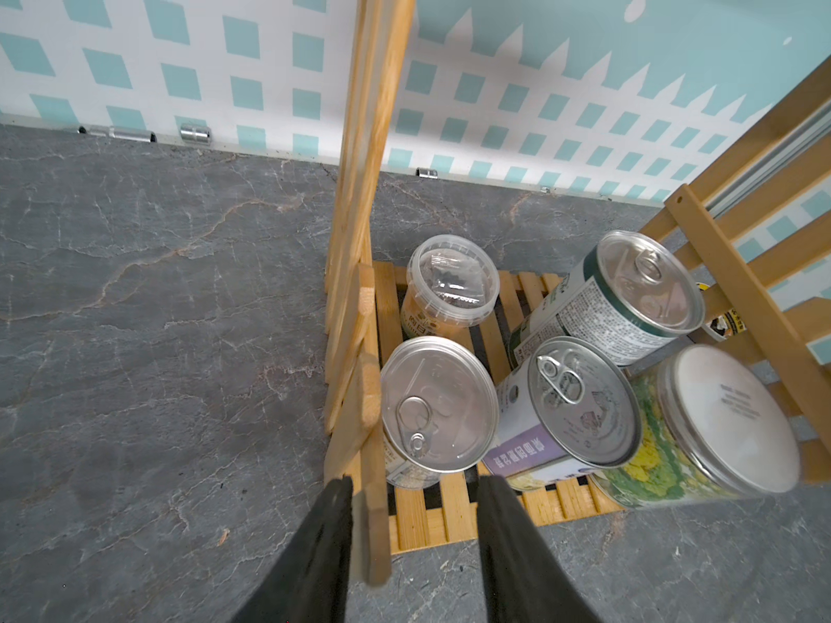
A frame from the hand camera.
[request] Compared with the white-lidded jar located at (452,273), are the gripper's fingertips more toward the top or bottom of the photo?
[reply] The gripper's fingertips are nearer the bottom of the photo than the white-lidded jar located at (452,273).
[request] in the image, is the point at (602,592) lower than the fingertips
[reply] Yes.
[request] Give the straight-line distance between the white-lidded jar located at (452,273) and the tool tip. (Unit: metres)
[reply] Straight-line range from the fingertips to the white-lidded jar located at (452,273): 0.178 metres.
